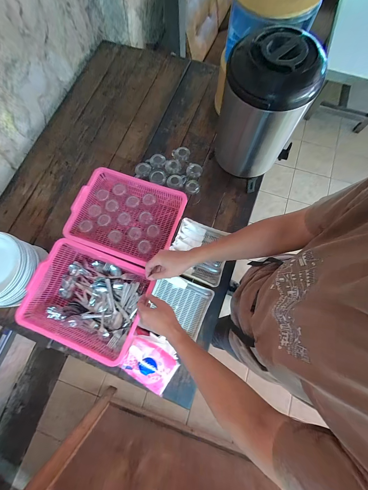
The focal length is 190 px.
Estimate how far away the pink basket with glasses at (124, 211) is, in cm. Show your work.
Edges: (75, 197), (174, 234)
True size: about 41.7 cm
Size in the image = sqrt((174 - 75)^2 + (234 - 197)^2) = 106 px
Depth = focal length * true size / size in the image = 190 * 41.7 / 106 = 74.7 cm
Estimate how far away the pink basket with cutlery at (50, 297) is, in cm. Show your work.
Edges: (33, 275), (137, 323)
True size: about 41.0 cm
Size in the image = sqrt((137 - 33)^2 + (323 - 275)^2) = 115 px
Depth = focal length * true size / size in the image = 190 * 41.0 / 115 = 67.7 cm
